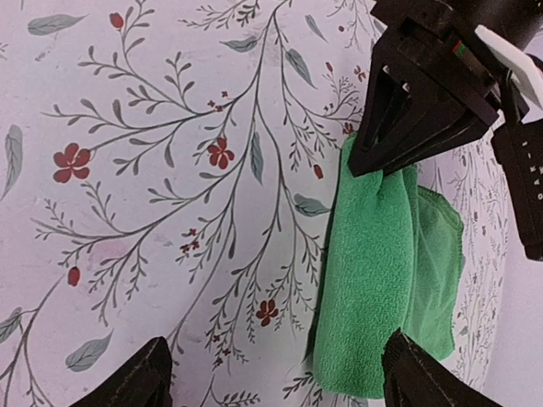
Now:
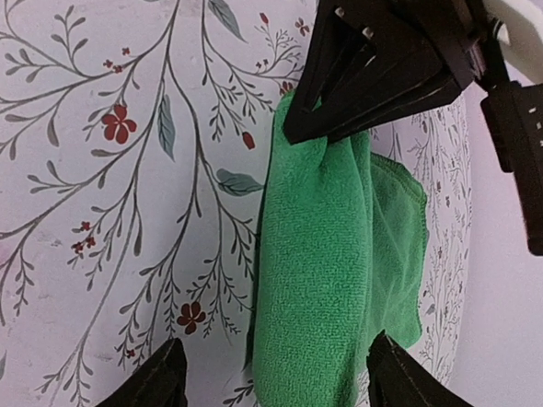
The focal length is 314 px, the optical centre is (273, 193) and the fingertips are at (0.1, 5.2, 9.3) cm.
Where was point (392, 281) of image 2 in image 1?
[430, 297]
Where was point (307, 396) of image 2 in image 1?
[359, 372]
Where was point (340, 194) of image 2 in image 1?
[393, 217]
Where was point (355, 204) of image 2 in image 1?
[405, 225]
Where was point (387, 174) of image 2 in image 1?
[429, 203]
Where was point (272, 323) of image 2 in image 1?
[335, 315]
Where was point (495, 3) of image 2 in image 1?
[500, 56]
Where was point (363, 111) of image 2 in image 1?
[408, 149]
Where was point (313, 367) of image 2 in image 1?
[366, 349]
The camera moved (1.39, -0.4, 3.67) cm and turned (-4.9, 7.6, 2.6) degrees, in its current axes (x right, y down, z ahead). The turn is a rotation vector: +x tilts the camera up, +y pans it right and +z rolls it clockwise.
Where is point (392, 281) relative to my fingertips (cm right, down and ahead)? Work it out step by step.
Same point in image 1: (430, 297)
Lens distortion: too large to triangulate
Depth ≈ 20.8 cm
Right of the camera ≈ 8.5 cm
Down from the camera ≈ 6.3 cm
From the fingertips = (right, down, depth) - fingertips = (8.5, 6.3, 20.8) - (0.1, 5.2, 9.3) = (8.4, 1.1, 11.5) cm
Between the fingers? no
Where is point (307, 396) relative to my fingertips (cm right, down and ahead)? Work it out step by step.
Same point in image 1: (359, 372)
Lens distortion: significant, but it mostly cancels in the depth
With the camera's turn undone = (359, 372) rotated by (4.9, -7.6, -2.6) degrees = (320, 331)
Shift in y = 331 - 396 = -65 px
Pixels from centre = 331 - 193 = 138 px
Depth = (focal length · move down - pixels from centre · move ahead) / shift = (314 · (-0.4) - 138 · 3.67) / (-65) = (-125.6 - 506.46) / (-65) = -632.06 / (-65) = 9.7 cm
Right of the camera ≈ 1.2 cm
Down from the camera ≈ 7.4 cm
From the fingertips = (right, down, depth) - fingertips = (1.2, 7.4, 9.7) - (0.1, 5.2, 9.3) = (1.1, 2.2, 0.4) cm
Between the fingers? no
